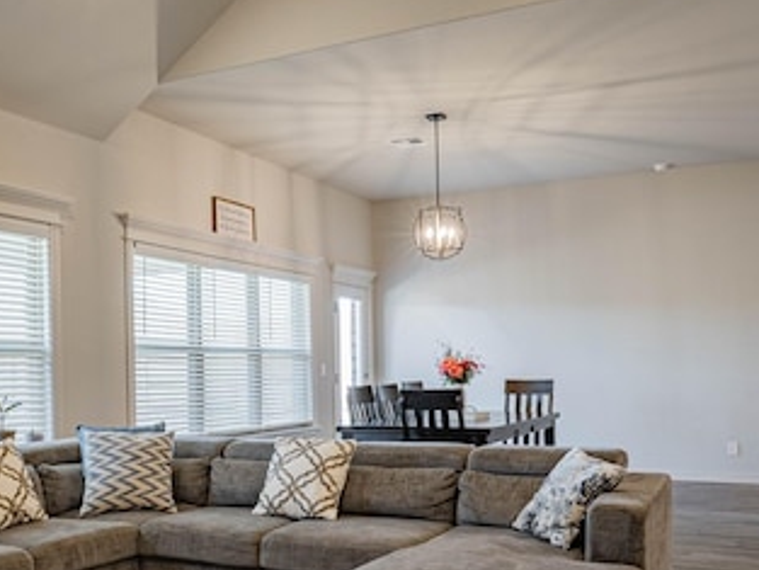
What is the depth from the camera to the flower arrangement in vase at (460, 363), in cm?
552.3
